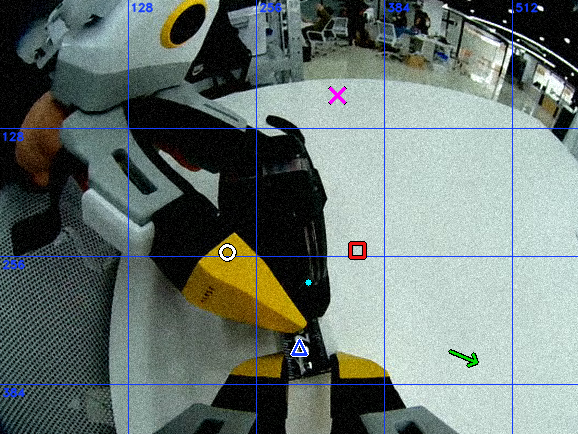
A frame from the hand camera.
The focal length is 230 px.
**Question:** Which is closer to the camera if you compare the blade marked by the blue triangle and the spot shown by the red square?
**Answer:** blade marked by the blue triangle

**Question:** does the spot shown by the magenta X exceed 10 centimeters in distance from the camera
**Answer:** Yep.

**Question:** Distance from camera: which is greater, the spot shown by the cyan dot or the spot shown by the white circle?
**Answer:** spot shown by the cyan dot

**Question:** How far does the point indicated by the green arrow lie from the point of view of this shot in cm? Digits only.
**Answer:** 9.3

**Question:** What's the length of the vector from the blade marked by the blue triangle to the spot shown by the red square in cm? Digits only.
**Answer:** 8.4

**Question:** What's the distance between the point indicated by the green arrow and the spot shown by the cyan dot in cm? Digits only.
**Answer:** 13.6

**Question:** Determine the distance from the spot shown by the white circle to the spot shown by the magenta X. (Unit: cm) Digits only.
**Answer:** 35.7

